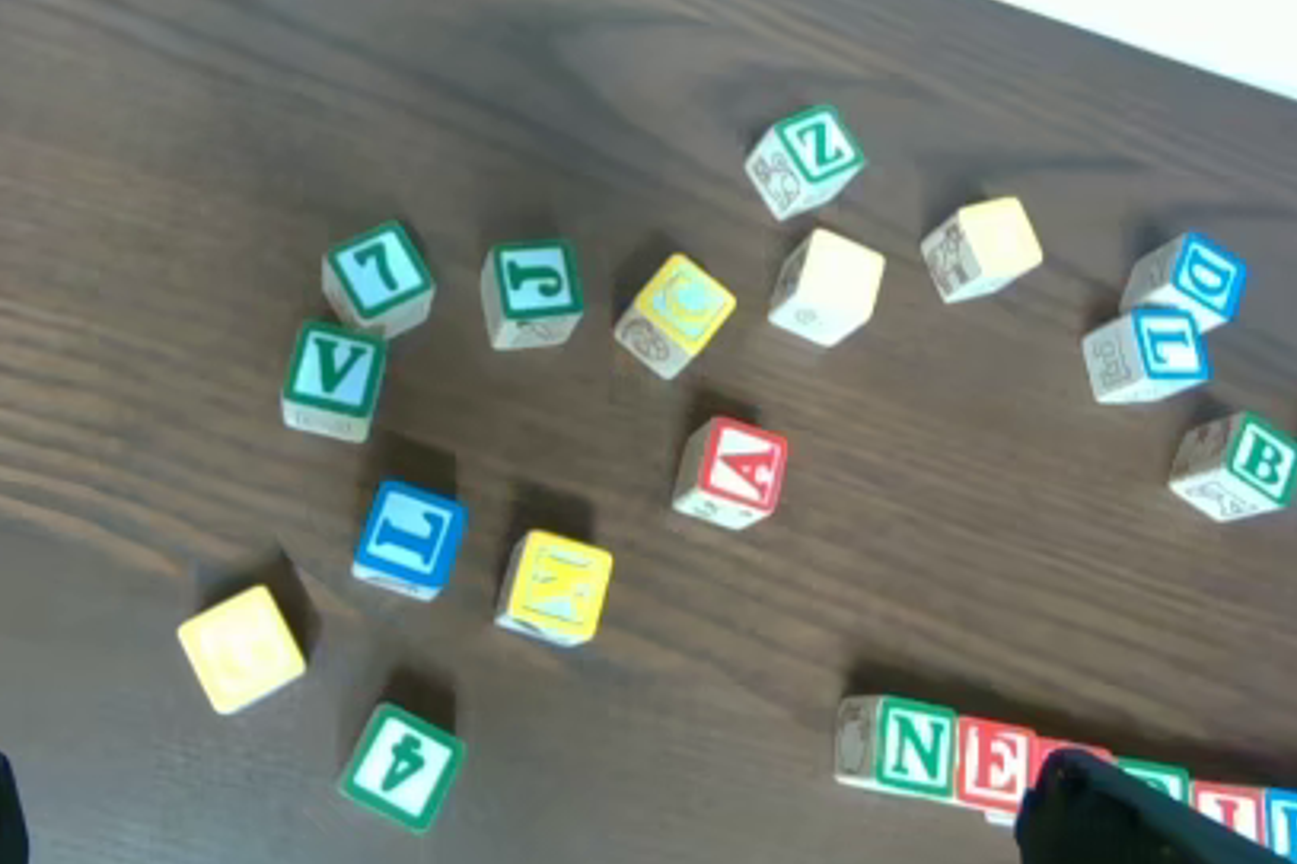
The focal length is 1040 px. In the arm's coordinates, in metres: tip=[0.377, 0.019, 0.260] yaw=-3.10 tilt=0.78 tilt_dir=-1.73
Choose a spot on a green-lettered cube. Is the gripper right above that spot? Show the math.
Green-lettered cube: pixel (403, 763)
Where the gripper would land: (358, 777)
Offset right in the image: about 0.014 m
Offset up in the image: about 0.004 m
Image right, in the arm's axes = (cos(yaw), sin(yaw)) = (cos(-3.10), sin(-3.10)) = (-0.999, -0.042)
Image up, in the arm's axes = (-sin(yaw), cos(yaw)) = (0.042, -0.999)
Move = offset right * image right + offset up * image up = 0.014 * (-0.999, -0.042) + 0.004 * (0.042, -0.999) = (-0.014, -0.005) m
Target = tip + move = (0.377, 0.019) + (-0.014, -0.005) = (0.363, 0.014) m
Distance to move = sqrt((-0.014)^2 + (-0.005)^2) = 0.015 m
Lined up (within 0.02 m)? 0.015 < 0.02, so yes
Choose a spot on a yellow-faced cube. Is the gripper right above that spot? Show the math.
Yellow-faced cube: pixel (240, 648)
Where the gripper would land: (358, 777)
Offset right in the image: about -0.037 m
Offset up in the image: about 0.038 m
Image right, in the arm's axes = (cos(yaw), sin(yaw)) = (cos(-3.10), sin(-3.10)) = (-0.999, -0.042)
Image up, in the arm's axes = (-sin(yaw), cos(yaw)) = (0.042, -0.999)
Move = offset right * image right + offset up * image up = -0.037 * (-0.999, -0.042) + 0.038 * (0.042, -0.999) = (0.039, -0.036) m
Target = tip + move = (0.377, 0.019) + (0.039, -0.036) = (0.416, -0.017) m
Distance to move = sqrt(0.039^2 + (-0.036)^2) = 0.053 m
Lined up (within 0.02 m)? 0.053 >= 0.02, so no
